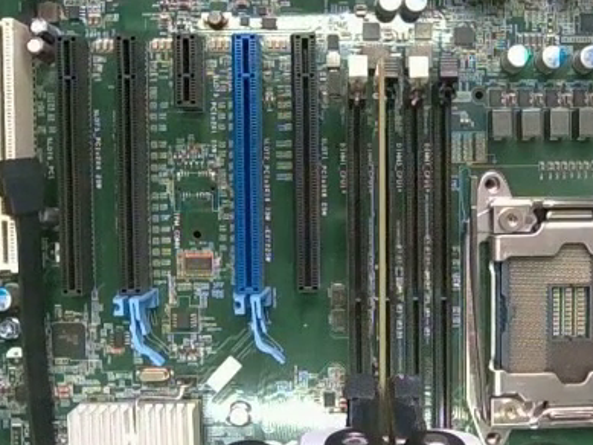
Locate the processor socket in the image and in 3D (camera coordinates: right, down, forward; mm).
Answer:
(569,304), at (100, 30, 213)

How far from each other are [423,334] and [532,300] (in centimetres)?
4.2

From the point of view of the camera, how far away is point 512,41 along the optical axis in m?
0.21

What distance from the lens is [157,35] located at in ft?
0.71

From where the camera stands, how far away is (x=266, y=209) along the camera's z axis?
218 mm

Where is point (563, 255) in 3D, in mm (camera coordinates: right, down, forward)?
(97, 12, 211)

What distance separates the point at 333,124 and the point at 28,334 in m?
0.13

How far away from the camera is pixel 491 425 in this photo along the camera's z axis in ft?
0.71

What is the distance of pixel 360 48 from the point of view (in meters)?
0.21

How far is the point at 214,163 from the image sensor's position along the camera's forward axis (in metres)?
0.22

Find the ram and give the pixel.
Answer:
(383, 218)

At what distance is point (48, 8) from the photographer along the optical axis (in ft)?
0.71

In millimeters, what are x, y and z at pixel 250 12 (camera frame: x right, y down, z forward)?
(-16, -75, 214)

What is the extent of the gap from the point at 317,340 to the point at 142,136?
0.10m

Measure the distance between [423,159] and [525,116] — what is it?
39 mm

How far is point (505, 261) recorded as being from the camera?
212mm
